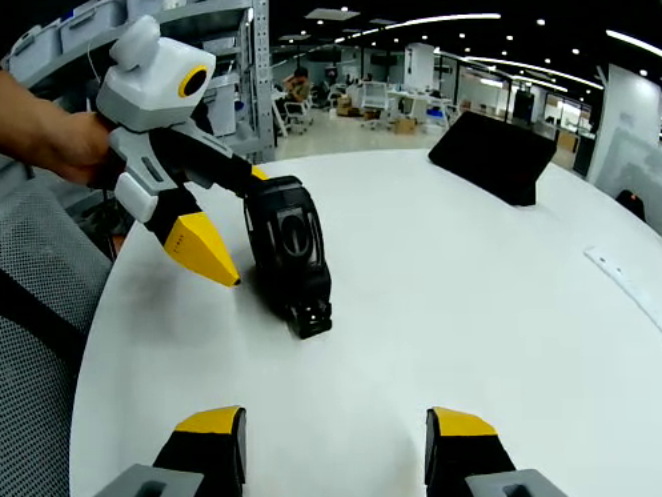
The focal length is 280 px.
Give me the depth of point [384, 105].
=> 379.1cm
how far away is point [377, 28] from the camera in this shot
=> 439.7cm
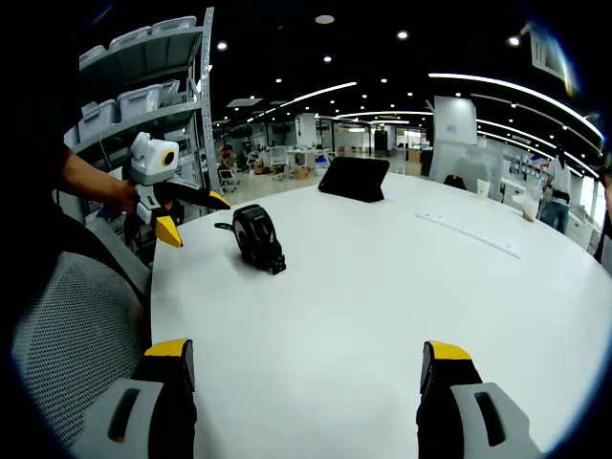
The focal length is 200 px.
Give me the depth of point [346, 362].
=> 15.9cm
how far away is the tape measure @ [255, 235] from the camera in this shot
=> 27.6cm
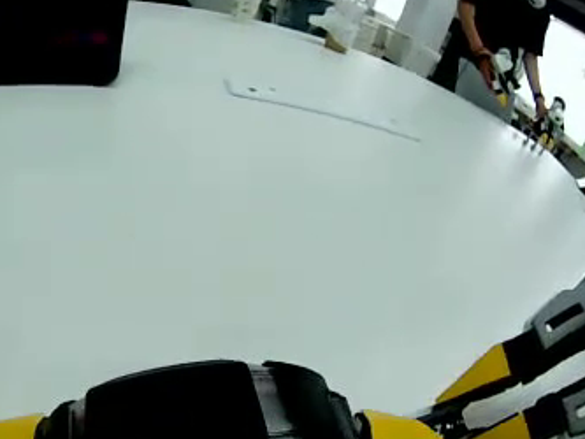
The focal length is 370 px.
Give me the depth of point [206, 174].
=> 27.4cm
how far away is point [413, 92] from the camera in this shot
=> 87.4cm
